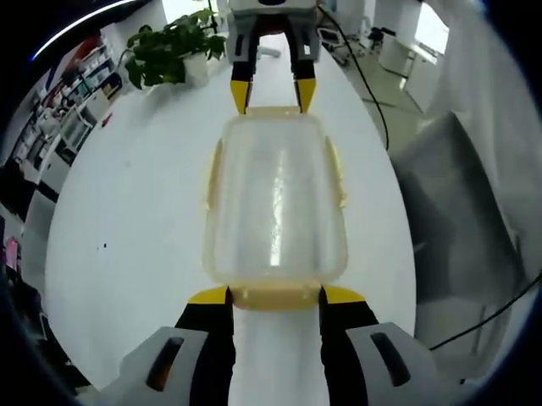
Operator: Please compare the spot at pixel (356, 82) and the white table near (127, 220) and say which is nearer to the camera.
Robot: The white table near (127, 220) is closest.
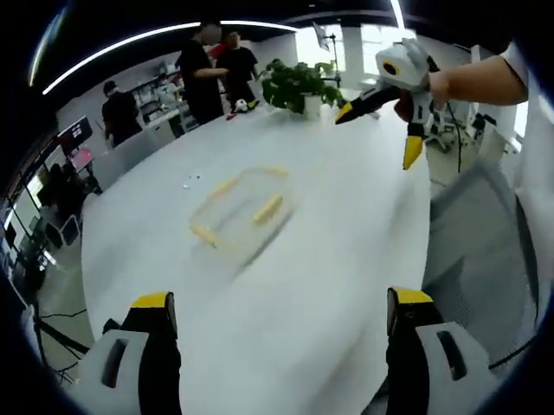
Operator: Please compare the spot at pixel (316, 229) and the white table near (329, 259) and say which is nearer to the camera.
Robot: The white table near (329, 259) is closest.
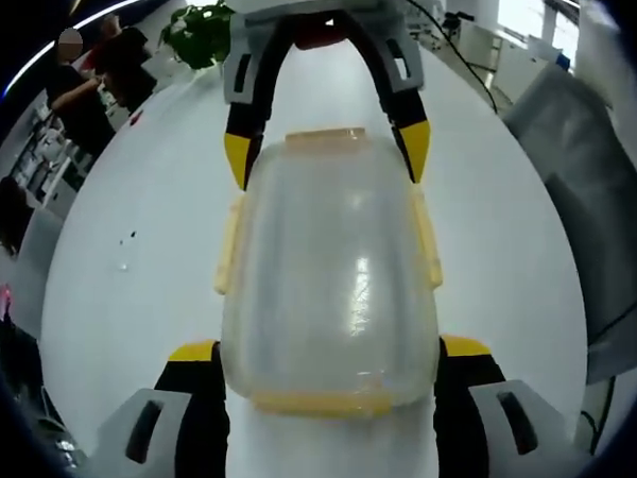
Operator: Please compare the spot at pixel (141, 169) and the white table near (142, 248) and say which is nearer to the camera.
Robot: The white table near (142, 248) is closest.
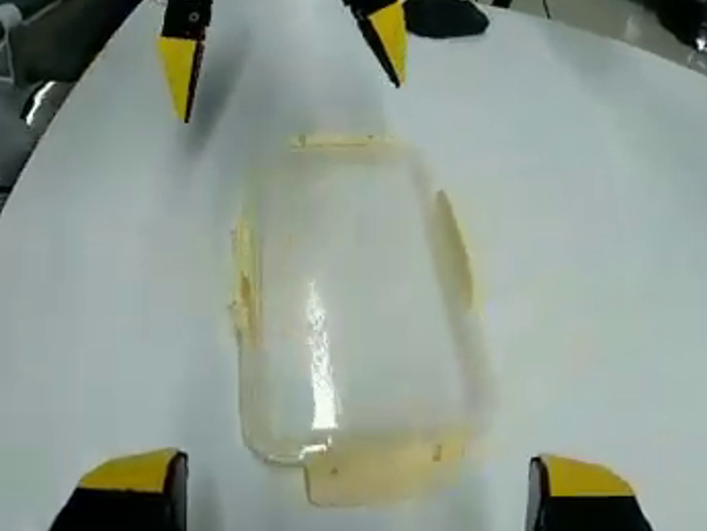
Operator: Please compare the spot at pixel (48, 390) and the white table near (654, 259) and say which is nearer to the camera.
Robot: The spot at pixel (48, 390) is closest.
